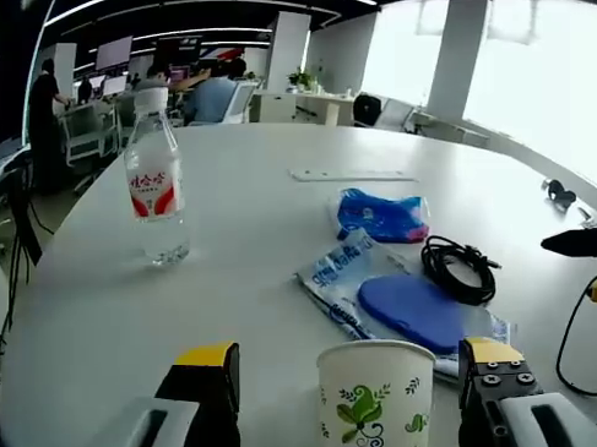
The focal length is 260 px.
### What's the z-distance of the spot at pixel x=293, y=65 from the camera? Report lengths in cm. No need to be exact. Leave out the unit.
487

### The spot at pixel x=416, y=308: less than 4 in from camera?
nope

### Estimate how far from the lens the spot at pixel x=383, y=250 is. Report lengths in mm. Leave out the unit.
284

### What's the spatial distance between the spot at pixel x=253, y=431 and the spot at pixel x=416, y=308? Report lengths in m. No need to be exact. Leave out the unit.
0.17

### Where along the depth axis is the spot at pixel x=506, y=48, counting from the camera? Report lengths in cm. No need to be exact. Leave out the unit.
155

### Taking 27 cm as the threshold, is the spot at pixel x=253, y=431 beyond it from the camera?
nope

